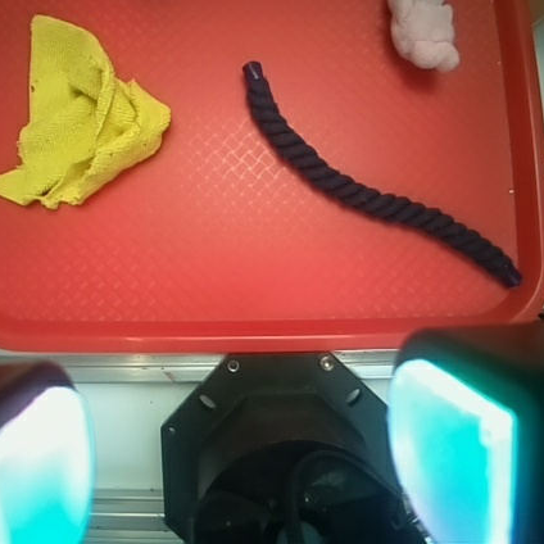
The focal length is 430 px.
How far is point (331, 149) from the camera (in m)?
0.29
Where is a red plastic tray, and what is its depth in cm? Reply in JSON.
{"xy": [238, 300], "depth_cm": 28.6}
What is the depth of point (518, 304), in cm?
28.2
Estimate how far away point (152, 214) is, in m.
0.29
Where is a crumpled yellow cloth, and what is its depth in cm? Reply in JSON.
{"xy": [82, 121], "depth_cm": 27.7}
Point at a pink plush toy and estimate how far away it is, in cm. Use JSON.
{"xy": [425, 10], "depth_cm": 26.5}
